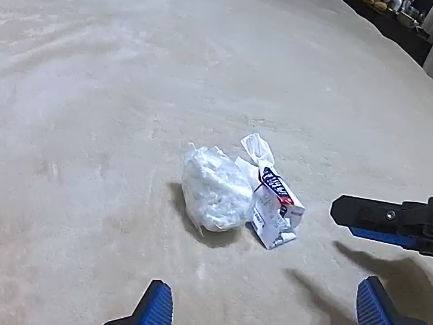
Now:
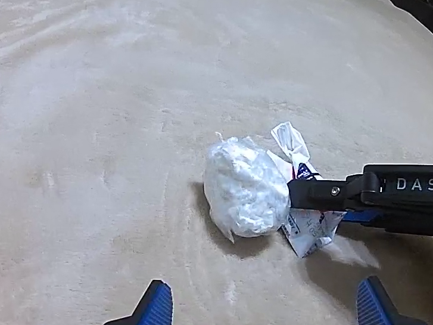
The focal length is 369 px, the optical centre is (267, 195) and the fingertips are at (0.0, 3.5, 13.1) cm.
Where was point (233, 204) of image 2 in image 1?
[201, 204]
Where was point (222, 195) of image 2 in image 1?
[193, 195]
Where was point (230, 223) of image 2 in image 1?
[200, 219]
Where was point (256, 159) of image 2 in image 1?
[221, 165]
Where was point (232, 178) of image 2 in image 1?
[201, 182]
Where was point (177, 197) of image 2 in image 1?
[161, 191]
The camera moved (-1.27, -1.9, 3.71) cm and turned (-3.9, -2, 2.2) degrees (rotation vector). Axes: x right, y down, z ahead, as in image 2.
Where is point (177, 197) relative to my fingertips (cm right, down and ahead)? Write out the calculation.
In image 1: (161, 191)
Lens distortion: small
Corrected for the turn = (161, 191) rotated by (3.9, 2, -2.2) degrees = (174, 170)
Shift in y = 170 - 197 = -27 px
Pixels from centre = 170 - 195 = -25 px
Depth = (focal length * move down - pixels from centre * move ahead) / shift = (369 * (-1.9) - (-25) * 3.71) / (-27) = (-701.1 - (-92.75)) / (-27) = -608.35 / (-27) = 22.5 cm
Right of the camera = (x - centre x) * depth / focal length = (177 - 267) * 22.5 / 369 = -5.5 cm
Down from the camera = (y - centre y) * depth / focal length = (197 - 195) * 22.5 / 369 = 0.1 cm
From the fingertips = (right, down, depth) - fingertips = (-5.5, 0.1, 22.5) - (0.0, 3.5, 13.1) = (-5.5, -3.4, 9.4) cm
Between the fingers? no
